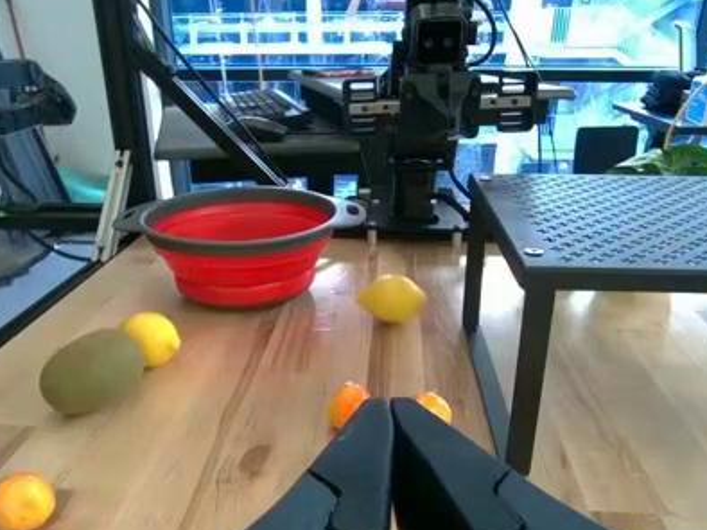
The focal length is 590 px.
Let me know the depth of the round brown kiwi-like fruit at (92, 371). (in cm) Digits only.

39.6

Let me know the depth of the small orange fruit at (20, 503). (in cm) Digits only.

30.3

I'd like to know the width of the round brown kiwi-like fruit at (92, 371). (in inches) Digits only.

2.8

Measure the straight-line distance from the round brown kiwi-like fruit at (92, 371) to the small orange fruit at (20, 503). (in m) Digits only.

0.111

